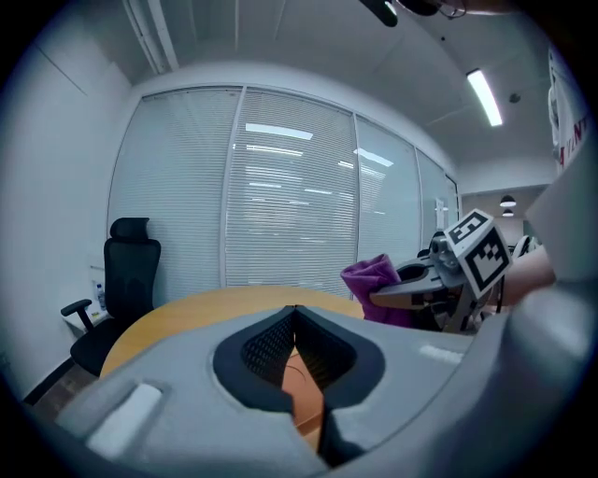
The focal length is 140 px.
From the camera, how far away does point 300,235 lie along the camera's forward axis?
1.095m

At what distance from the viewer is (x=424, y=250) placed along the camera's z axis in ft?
2.911

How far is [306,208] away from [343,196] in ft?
1.237

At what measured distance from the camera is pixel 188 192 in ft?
2.824

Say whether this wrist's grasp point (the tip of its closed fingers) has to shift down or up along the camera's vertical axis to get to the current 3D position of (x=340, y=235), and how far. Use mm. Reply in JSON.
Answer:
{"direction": "up", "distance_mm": 64}

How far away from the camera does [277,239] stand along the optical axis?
1.046 meters

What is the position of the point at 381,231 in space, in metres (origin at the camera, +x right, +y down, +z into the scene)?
(0.864, -0.051, 1.326)

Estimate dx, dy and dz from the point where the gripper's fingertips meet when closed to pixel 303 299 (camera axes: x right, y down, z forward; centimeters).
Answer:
(2.3, 29.2, 63.1)

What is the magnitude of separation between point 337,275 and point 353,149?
123.3cm

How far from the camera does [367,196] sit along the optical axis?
1.266 m

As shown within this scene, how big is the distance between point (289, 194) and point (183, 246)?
0.885 meters

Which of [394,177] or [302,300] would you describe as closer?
[302,300]

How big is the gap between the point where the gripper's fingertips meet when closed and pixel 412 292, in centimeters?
13.5

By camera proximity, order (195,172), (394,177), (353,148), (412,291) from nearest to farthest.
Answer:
(412,291), (195,172), (353,148), (394,177)

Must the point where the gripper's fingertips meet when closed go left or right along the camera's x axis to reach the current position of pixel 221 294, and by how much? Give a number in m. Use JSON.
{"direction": "left", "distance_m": 0.436}

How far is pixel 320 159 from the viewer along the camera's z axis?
1124 millimetres

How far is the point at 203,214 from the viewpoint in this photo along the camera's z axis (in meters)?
0.902

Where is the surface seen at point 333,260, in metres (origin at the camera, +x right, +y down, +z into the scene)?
(0.304, 0.199, 1.181)

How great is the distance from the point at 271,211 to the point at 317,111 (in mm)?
1113

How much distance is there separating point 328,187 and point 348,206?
0.259 meters

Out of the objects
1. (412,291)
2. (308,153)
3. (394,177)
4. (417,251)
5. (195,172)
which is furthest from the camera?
(417,251)

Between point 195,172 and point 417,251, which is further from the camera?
point 417,251

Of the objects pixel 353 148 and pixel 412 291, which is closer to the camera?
pixel 412 291

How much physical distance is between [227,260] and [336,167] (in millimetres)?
1194

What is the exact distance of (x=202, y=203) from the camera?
897 mm

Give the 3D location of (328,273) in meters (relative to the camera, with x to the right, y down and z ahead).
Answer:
(0.264, 0.311, 1.172)

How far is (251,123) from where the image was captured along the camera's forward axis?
3.125 feet
